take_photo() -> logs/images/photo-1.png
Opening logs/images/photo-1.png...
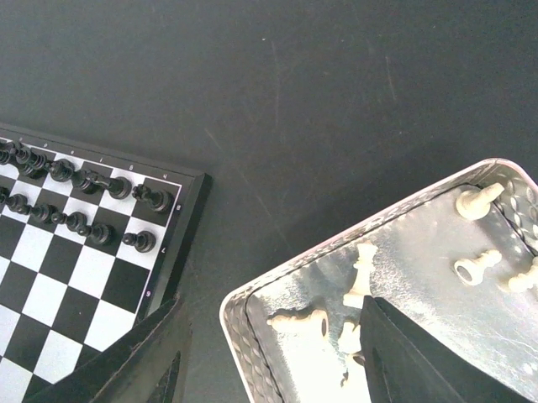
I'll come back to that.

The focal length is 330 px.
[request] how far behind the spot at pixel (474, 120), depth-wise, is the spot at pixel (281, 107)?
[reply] 3.8 centimeters.
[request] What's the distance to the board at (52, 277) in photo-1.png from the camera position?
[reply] 24.9 centimeters.
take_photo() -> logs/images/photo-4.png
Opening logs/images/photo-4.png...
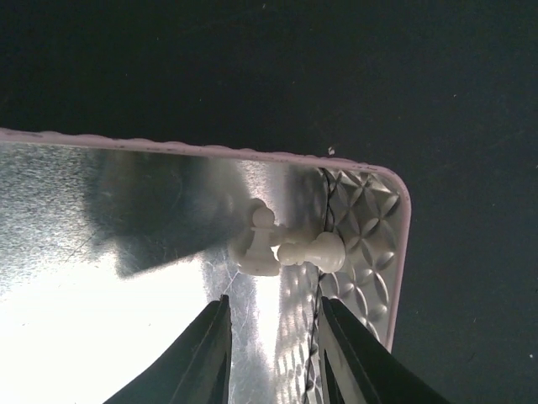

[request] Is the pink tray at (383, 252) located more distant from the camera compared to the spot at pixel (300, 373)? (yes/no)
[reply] No.
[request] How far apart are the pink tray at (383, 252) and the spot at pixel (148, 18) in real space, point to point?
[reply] 10.7 centimeters.
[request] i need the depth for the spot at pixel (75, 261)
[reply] 10.9 centimeters.
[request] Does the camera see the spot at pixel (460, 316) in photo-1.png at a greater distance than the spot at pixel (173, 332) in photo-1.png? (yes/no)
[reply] Yes.
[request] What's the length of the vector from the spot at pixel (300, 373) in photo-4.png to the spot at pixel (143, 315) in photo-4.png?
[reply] 7.6 centimeters.
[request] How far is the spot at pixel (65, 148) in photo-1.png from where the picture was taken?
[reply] 27.8 centimeters.
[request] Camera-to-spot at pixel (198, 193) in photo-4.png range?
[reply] 11.9 centimeters.
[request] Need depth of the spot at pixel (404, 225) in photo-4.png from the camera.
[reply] 9.5 centimeters.
